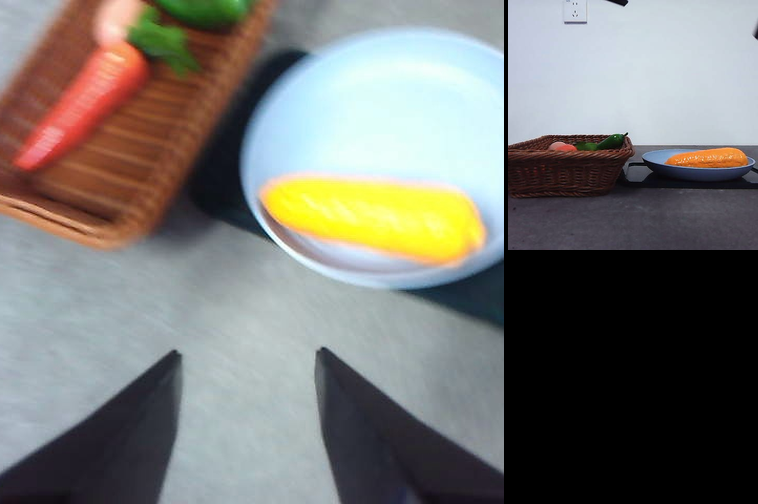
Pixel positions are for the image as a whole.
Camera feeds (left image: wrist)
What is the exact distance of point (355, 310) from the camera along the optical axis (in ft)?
1.017

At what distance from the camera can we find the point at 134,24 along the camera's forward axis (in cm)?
40.2

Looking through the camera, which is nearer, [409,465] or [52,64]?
[409,465]

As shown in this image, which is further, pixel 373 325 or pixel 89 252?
pixel 89 252

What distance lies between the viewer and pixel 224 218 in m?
0.356

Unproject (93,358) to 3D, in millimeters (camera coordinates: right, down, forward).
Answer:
(-115, 77, 344)

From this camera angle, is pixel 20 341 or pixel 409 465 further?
pixel 20 341

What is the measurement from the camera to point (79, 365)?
13.57 inches

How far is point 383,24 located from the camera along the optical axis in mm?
395

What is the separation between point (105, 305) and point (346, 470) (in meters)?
0.293

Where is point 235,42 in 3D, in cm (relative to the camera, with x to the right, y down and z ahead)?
(-1.2, -15.3, 34.5)

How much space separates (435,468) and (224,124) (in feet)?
1.155

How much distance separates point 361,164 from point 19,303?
0.288 metres

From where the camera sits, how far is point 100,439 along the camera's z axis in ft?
0.257

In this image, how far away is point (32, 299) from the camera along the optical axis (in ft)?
1.239

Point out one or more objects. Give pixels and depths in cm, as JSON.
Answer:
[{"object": "carrot", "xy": [82, 100], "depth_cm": 38.9}]

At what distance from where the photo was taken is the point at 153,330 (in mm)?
340

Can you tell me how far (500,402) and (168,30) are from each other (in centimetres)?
35.7
